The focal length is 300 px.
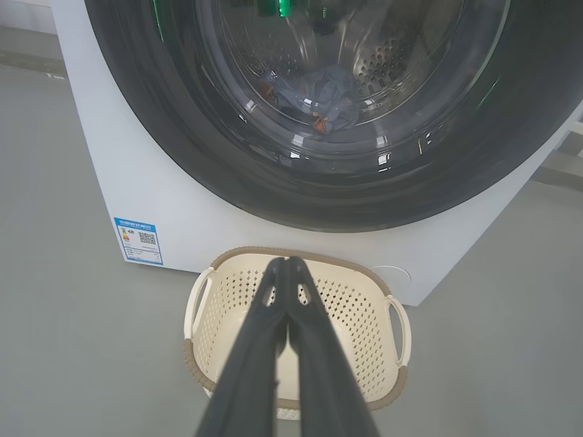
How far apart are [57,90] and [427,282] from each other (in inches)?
48.12

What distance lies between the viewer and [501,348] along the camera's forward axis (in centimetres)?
55.1

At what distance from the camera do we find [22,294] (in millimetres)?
482

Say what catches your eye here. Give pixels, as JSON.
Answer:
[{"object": "perforated steel drum", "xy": [386, 60]}]

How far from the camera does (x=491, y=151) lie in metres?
0.308

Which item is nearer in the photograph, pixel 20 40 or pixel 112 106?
pixel 112 106

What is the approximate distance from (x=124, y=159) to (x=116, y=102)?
8.0 centimetres

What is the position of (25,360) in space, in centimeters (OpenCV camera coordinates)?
(-38.1, 20.4, 41.7)

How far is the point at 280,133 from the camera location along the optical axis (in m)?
0.373

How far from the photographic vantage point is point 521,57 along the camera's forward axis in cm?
25.7

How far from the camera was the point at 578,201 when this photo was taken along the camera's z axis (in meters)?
1.054

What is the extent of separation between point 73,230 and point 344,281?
0.541 meters

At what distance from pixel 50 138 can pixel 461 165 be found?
3.175 ft

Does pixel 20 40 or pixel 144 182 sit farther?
pixel 20 40

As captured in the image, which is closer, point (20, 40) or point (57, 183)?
point (57, 183)

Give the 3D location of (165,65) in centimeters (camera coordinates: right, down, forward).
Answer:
(-12.4, -15.1, 28.7)

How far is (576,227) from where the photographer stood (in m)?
0.910

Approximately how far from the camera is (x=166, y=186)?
0.418 m
